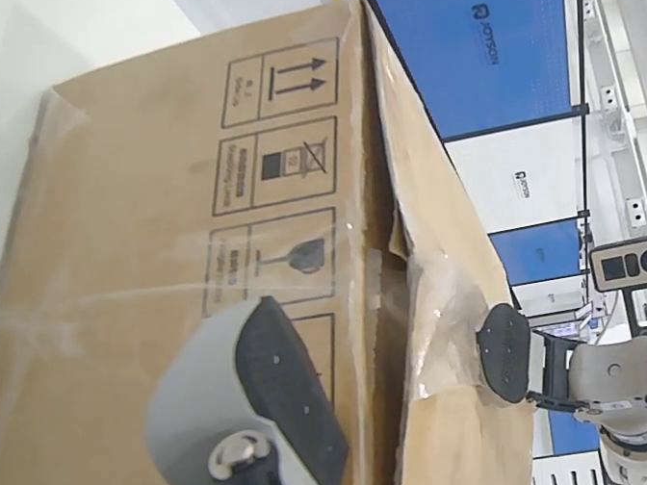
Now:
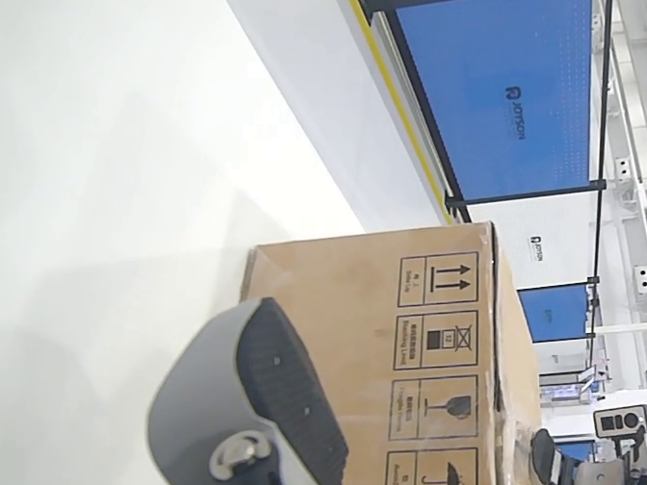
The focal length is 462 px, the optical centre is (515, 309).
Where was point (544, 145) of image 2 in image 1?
[520, 70]
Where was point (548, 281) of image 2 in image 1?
[537, 218]
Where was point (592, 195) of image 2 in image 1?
[575, 123]
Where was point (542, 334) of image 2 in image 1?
[535, 274]
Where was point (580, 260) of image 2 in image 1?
[569, 195]
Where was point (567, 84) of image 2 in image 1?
out of view
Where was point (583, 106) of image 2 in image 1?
[559, 22]
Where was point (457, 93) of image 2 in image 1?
[421, 18]
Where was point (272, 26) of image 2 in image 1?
out of view
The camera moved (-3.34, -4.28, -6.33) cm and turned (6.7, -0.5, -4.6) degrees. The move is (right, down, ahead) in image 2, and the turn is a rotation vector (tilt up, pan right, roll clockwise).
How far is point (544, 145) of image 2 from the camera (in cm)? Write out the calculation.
In image 1: (520, 70)
Lens distortion: small
Corrected for the turn = (520, 70) rotated by (-6.7, 0.5, 4.6) degrees = (540, 136)
Disparity in y = 136 − 145 = -9 px, too small to triangulate
Depth by eye ≈ 278.9 cm
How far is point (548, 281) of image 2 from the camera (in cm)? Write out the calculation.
In image 1: (537, 218)
Lens distortion: small
Corrected for the turn = (537, 218) rotated by (-6.7, 0.5, 4.6) degrees = (546, 275)
Disparity in y = 275 − 281 = -6 px, too small to triangulate
Depth by eye ≈ 417.9 cm
